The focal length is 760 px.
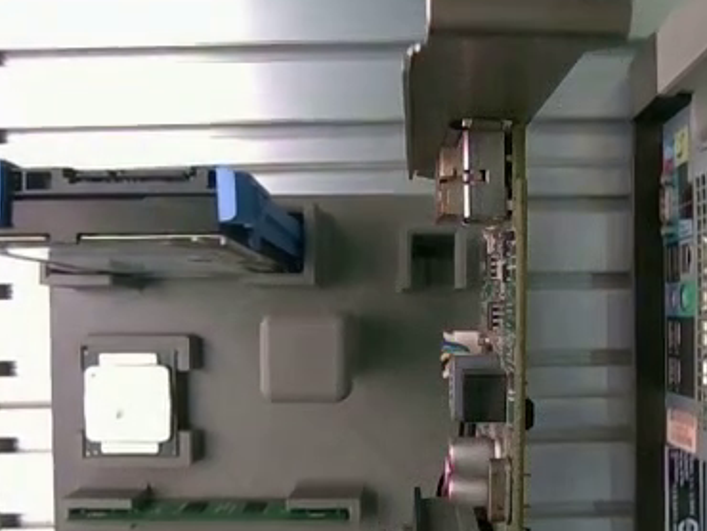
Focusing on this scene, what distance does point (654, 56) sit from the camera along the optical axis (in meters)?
0.34

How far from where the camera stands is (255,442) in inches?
15.07

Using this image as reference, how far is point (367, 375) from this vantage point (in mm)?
381

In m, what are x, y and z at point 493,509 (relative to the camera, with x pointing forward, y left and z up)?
(0.133, -0.026, -0.045)

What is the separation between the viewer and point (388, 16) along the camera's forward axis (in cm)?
39.9

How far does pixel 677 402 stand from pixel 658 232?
8.4 cm

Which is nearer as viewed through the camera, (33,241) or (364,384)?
(33,241)

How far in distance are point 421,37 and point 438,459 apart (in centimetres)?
21.6

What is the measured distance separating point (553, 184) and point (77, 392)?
264mm

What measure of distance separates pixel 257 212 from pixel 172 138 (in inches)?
6.98

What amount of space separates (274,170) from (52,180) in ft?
0.54

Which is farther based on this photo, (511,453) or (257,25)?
(257,25)

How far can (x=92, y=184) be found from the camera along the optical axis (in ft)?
0.80

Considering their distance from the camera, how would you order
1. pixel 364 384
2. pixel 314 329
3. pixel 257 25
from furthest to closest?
pixel 257 25 → pixel 364 384 → pixel 314 329

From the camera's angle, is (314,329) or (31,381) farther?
(31,381)

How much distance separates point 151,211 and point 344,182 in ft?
0.55

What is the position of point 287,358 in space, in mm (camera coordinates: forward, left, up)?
(244, 21, -30)

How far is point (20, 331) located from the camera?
1.331 feet

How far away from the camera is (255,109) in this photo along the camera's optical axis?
1.322 ft

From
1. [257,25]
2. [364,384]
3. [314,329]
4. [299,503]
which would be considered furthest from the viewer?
[257,25]

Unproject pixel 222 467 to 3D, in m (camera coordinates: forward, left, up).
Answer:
(0.383, 0.066, -0.103)

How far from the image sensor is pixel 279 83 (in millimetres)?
403

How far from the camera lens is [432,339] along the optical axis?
14.94 inches
